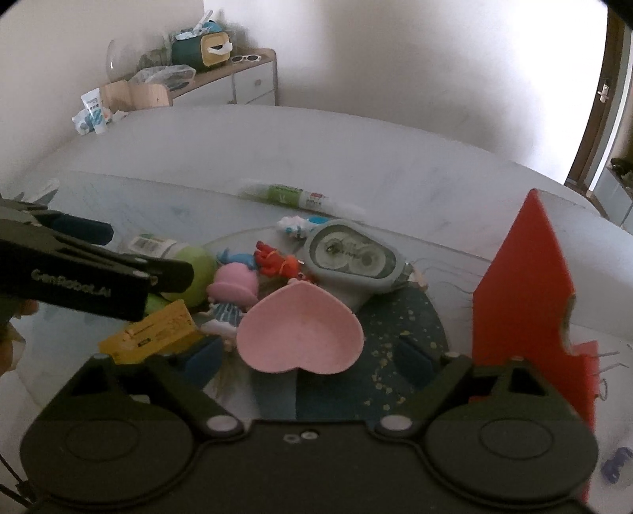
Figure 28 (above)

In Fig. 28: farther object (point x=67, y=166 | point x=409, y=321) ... point x=67, y=166
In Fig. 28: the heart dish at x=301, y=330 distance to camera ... 177 millimetres
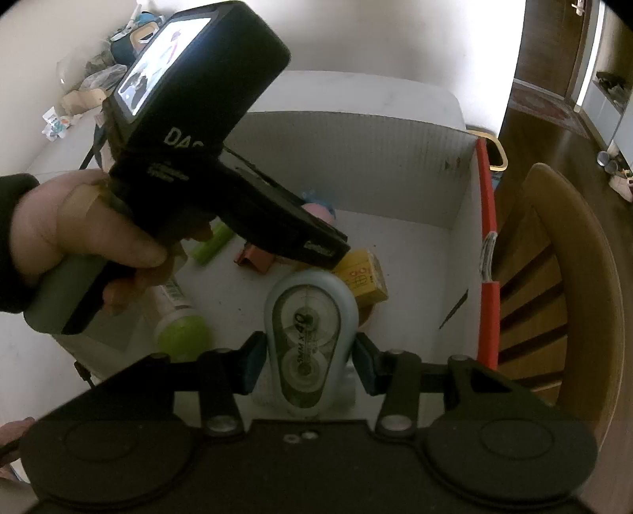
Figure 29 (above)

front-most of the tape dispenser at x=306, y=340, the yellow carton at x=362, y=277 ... the tape dispenser
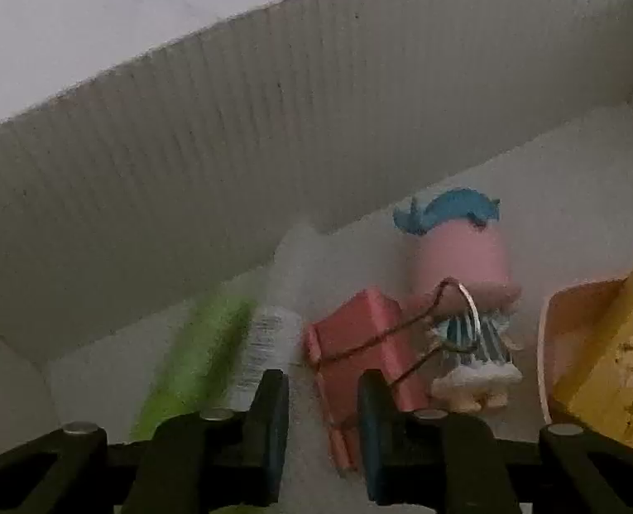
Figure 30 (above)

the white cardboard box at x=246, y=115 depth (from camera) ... 160 millimetres
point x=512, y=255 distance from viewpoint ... 220 millimetres
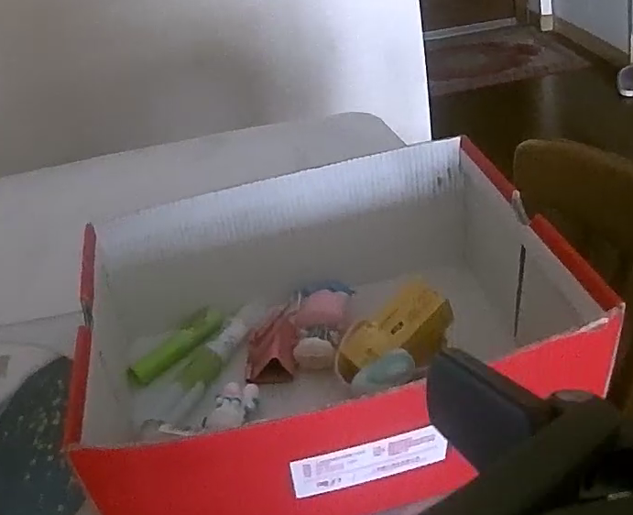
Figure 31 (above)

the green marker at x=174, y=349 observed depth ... 458 millimetres
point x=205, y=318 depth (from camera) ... 481 millimetres
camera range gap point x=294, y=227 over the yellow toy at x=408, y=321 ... 72 millimetres
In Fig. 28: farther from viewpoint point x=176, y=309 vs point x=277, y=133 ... point x=277, y=133
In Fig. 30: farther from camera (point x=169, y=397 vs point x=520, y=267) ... point x=520, y=267
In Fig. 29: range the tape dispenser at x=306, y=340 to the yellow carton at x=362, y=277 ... 67 millimetres
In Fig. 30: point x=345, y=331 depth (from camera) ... 194 millimetres
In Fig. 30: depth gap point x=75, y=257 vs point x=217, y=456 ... 76 millimetres
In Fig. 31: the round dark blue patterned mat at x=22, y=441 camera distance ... 422 millimetres
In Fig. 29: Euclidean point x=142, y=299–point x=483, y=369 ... 240 millimetres
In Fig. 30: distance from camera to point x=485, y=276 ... 185 millimetres
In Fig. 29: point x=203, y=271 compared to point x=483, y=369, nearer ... point x=483, y=369
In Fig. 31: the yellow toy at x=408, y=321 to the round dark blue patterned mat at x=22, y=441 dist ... 266 millimetres
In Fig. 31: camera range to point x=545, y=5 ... 2915 millimetres
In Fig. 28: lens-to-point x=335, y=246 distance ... 217 millimetres
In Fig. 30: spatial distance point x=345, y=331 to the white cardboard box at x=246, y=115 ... 75 millimetres
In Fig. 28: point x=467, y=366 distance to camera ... 81 millimetres
